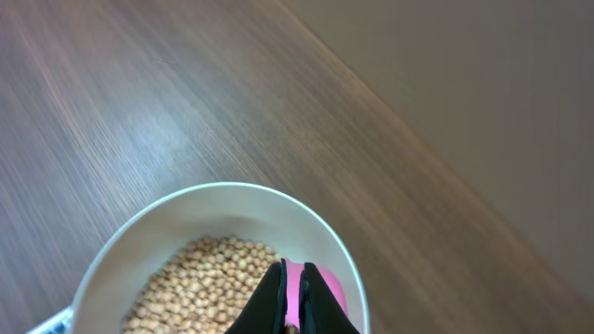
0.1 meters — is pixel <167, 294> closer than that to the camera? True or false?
False
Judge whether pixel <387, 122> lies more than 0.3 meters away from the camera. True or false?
True
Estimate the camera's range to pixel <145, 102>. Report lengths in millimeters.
Roughly 352 millimeters.
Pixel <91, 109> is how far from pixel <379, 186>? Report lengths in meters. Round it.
About 0.34 meters.
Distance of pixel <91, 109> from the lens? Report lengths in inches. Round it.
Looks like 13 inches.
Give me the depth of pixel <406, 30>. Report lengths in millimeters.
Close to 380 millimeters.
